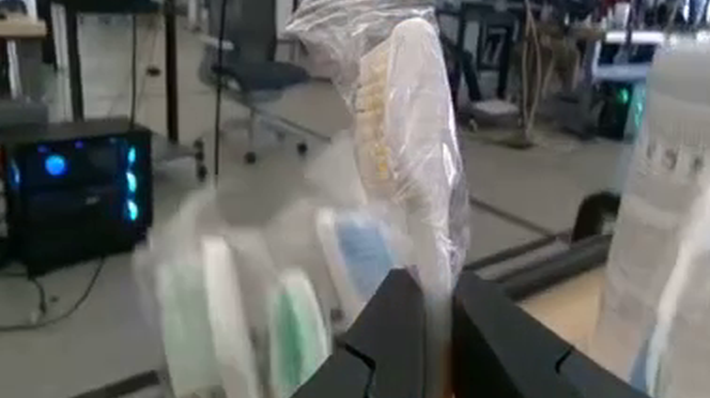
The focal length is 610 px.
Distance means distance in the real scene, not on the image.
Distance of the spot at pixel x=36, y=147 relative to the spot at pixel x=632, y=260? About 215.6 centimetres.
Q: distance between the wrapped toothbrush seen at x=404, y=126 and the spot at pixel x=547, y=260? About 44.0 centimetres.
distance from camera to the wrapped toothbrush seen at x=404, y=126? About 11.0 centimetres.
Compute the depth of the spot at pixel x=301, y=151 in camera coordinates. About 372.8 centimetres.
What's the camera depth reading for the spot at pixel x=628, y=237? About 34.2 centimetres.
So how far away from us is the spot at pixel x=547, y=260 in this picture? About 51.6 centimetres.
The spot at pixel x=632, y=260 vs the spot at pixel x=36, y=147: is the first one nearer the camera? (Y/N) Y.
